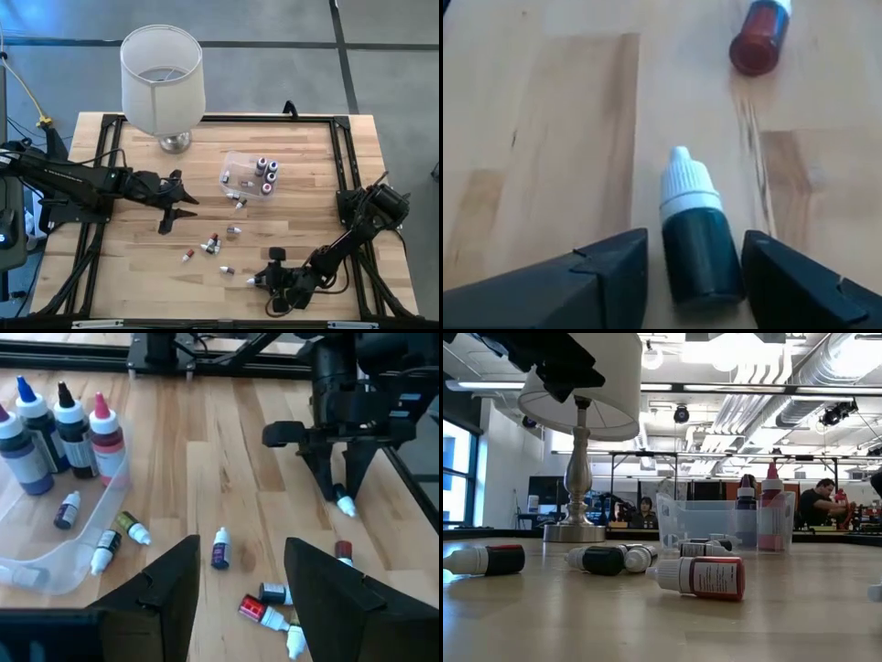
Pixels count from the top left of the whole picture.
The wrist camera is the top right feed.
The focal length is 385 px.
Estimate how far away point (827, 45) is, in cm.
14.0
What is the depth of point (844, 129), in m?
0.121
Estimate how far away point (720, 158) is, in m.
0.119
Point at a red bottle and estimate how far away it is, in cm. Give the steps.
Position in the image: (760, 32)
Opposite edges: (745, 19), (784, 38)
Span in pixels = √((784 - 745)² + (38 - 19)²) = 43 px
Actual span ≈ 1.5 cm
Depth = focal length · actual span / span in pixels = 385 · 1.5 / 43 = 13.4 cm
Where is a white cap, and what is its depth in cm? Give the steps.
Position in the image: (689, 184)
Opposite edges: (661, 186), (710, 176)
Span in pixels = √((710 - 661)² + (186 - 176)²) = 50 px
Actual span ≈ 1.4 cm
Depth = focal length · actual span / span in pixels = 385 · 1.4 / 50 = 10.8 cm
